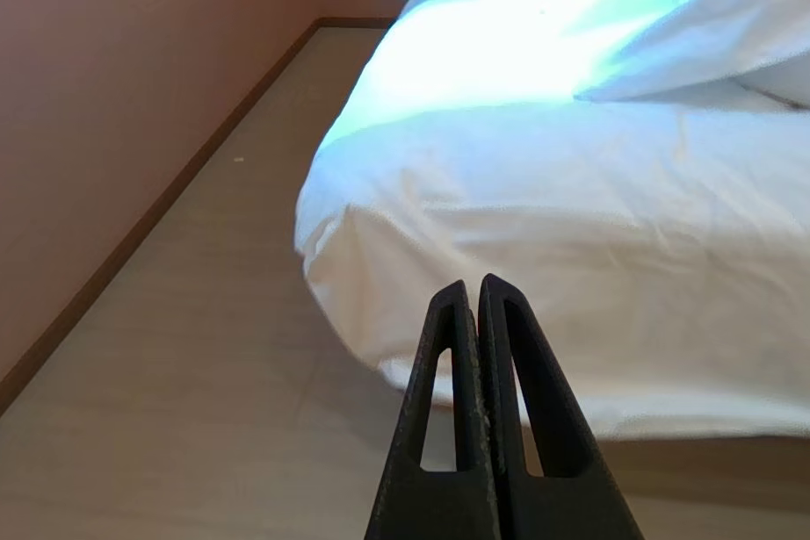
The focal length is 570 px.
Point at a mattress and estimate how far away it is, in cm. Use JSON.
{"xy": [734, 240], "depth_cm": 52.4}
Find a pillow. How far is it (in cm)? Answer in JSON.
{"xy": [718, 38], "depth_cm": 57.8}
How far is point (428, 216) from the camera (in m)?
0.573
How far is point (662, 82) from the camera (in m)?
0.613
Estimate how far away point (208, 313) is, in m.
1.229
